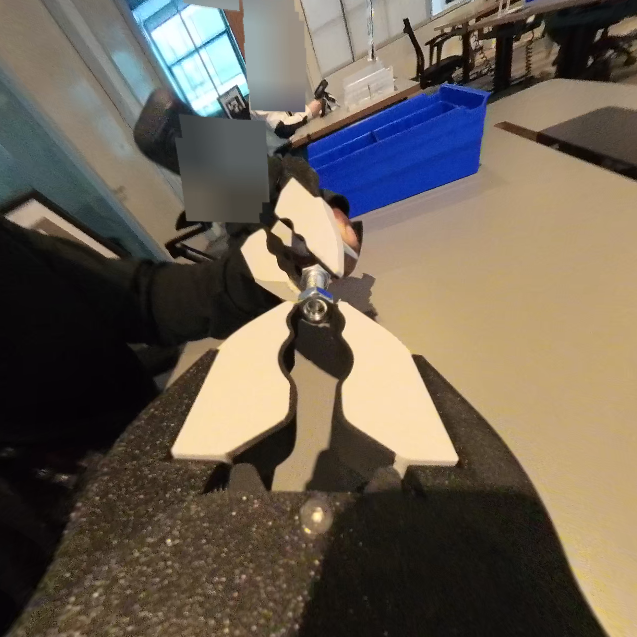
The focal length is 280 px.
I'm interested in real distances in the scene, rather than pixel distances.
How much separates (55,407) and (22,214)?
71.1 cm

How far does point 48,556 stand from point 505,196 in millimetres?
644

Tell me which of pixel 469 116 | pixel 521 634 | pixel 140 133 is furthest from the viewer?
pixel 469 116

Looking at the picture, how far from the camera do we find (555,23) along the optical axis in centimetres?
195.1

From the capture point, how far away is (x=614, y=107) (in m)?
0.44

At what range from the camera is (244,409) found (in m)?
0.07

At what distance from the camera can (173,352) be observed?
52.9cm

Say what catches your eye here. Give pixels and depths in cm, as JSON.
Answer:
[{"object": "nut", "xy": [314, 293], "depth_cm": 13.2}, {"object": "dark mat", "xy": [598, 139], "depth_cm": 39.2}]

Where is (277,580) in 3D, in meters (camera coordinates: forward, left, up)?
(0.041, 0.006, -0.039)

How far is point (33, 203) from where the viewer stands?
0.72 metres

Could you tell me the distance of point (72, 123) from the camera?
2033mm

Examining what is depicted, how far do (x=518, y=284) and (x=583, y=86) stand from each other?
1.901 ft

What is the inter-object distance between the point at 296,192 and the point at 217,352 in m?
0.14

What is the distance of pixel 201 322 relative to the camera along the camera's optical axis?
38.3cm

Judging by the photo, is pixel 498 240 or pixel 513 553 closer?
pixel 513 553

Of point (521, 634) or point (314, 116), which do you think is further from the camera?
point (314, 116)

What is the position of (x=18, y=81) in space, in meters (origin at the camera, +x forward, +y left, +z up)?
(1.682, 1.839, 1.451)

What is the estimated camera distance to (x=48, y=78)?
6.414 feet
